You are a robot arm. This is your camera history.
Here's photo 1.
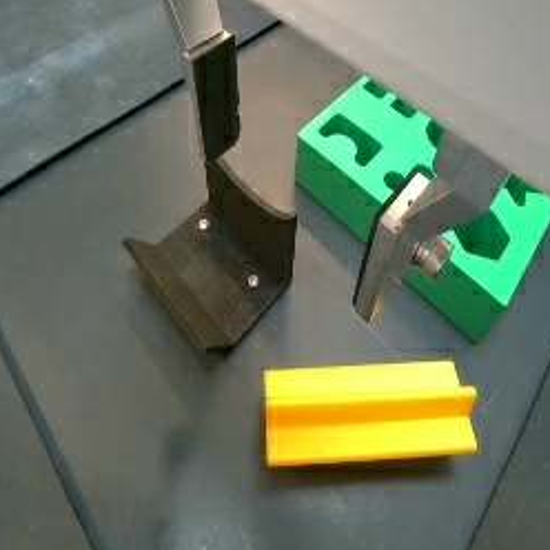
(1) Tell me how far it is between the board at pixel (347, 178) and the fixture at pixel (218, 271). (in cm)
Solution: ~15 cm
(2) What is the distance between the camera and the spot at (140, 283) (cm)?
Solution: Looks like 34 cm.
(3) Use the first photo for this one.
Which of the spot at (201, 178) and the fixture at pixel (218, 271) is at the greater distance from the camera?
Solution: The farther one is the spot at (201, 178).
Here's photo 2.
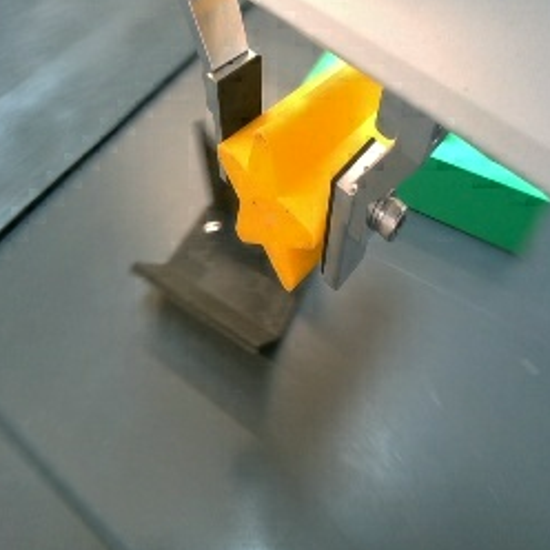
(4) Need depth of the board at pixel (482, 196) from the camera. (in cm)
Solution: It's about 30 cm away.
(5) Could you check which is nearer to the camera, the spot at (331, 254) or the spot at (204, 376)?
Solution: The spot at (331, 254), it seems.
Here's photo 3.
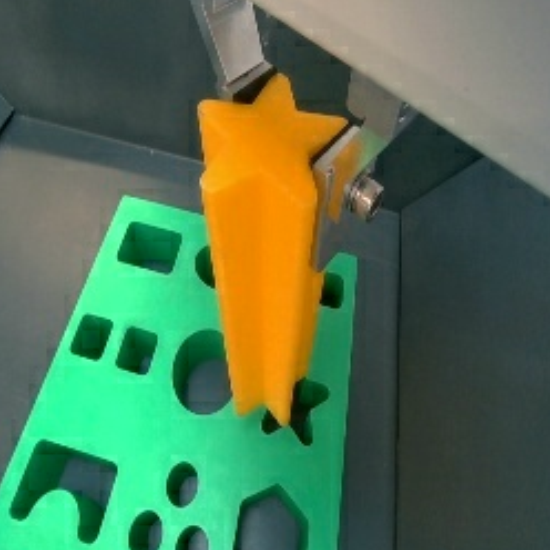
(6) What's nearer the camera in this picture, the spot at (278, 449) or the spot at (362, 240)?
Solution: The spot at (278, 449) is closer to the camera.
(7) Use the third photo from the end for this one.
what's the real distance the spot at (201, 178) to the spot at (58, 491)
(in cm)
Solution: Estimated: 27 cm.
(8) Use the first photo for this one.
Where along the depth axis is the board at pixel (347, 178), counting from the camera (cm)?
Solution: 35 cm or so.
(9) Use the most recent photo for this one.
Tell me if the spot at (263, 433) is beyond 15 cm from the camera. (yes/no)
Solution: Yes
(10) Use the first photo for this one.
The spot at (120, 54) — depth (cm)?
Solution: I'd estimate 44 cm.
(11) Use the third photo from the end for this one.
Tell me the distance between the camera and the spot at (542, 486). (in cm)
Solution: Around 24 cm.
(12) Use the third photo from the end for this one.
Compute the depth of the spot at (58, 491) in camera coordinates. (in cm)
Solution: Somewhere near 25 cm.
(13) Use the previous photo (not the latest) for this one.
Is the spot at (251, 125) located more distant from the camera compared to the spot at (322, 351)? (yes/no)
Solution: No
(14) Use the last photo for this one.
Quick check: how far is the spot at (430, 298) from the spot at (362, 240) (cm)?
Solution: It comes to 9 cm.
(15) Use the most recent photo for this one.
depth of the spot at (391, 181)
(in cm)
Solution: It's about 39 cm away.
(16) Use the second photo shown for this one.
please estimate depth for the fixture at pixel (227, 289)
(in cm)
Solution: Looks like 30 cm.
